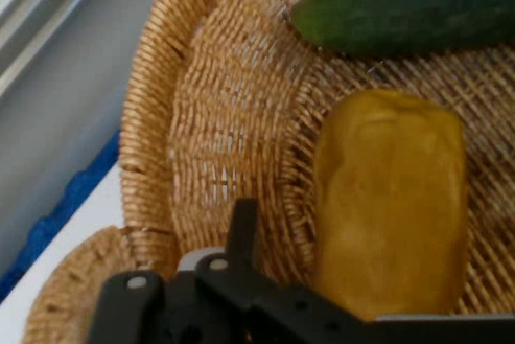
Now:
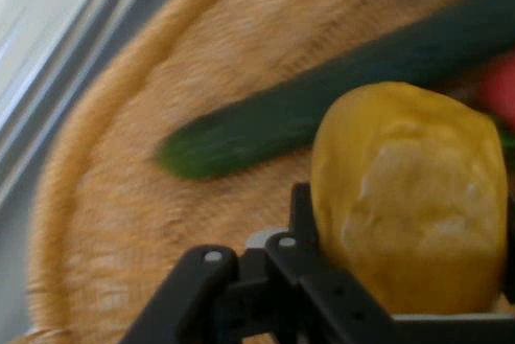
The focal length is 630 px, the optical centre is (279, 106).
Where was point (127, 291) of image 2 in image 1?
[239, 183]
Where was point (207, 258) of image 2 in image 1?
on the gripper
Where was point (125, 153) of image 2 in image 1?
[252, 0]
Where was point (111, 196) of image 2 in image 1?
[227, 55]
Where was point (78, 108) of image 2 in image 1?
out of view
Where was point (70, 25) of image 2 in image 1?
out of view
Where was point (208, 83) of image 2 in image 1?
out of view
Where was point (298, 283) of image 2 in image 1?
on the gripper
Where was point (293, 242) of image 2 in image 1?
on the gripper
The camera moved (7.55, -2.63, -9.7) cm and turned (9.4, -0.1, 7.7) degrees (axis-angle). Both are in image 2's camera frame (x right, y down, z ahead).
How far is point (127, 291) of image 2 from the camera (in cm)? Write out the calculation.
Match in image 1: (239, 183)
Lens distortion: small
Corrected for the turn = (239, 183) rotated by (-9.4, 0.1, -7.7) degrees = (257, 296)
Disparity in x = 257 - 127 = 130 px
Pixels from centre = 257 - 279 = -22 px
Depth = (focal length * move right - pixels from centre * move ahead) / disparity = (630 * 7.55 - (-22) * (-9.7)) / 130 = (4756.5 - 213.4) / 130 = 4543.1 / 130 = 34.9 cm
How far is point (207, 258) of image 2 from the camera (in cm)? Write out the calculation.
Match in image 1: it moves with the camera, so can't triangulate
Depth by eye ≈ 13.2 cm
